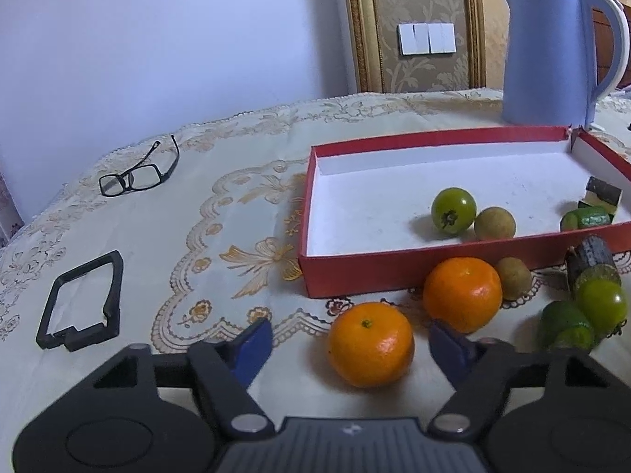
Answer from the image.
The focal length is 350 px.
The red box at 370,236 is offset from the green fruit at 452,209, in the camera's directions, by 2.2 in to the left, 0.7 in down and 1.2 in forward.
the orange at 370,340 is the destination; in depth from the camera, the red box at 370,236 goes closer
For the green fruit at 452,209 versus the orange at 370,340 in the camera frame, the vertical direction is up.
